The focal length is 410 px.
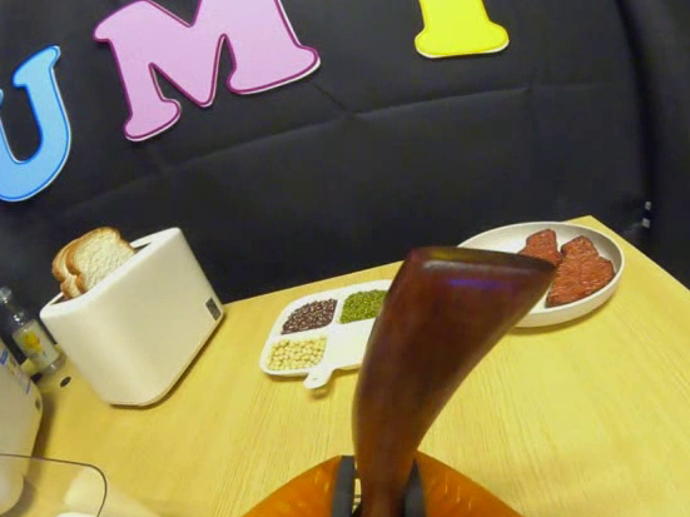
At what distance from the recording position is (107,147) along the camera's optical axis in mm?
603

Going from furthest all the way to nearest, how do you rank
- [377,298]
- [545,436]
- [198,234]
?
[198,234], [377,298], [545,436]

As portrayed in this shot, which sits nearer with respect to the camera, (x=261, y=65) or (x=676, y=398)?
(x=676, y=398)

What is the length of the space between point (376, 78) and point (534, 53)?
27.2 cm

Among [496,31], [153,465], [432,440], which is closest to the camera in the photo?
[432,440]

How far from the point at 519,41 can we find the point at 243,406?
2.297 ft

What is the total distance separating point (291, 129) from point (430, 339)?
1.915 ft

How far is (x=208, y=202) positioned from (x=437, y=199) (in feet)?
1.25

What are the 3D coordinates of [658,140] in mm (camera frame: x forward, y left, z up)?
(542, -568, 260)

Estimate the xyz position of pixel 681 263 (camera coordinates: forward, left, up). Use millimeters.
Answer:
(570, -644, 0)

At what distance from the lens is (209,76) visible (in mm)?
559

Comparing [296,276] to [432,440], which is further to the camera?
[296,276]

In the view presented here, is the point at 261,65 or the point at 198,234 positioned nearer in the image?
the point at 261,65

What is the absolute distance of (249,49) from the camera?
0.54 metres

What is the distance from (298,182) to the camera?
0.63 metres

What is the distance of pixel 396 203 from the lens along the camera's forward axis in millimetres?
637

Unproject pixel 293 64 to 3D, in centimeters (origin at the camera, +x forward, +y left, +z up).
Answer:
(55.1, 8.4, 34.1)

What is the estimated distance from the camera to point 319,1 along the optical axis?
509 millimetres

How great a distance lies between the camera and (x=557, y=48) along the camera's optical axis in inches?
20.51

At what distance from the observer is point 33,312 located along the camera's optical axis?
0.70 metres

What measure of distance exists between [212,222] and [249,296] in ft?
0.54

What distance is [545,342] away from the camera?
0.986ft

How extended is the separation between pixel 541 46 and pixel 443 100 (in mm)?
215
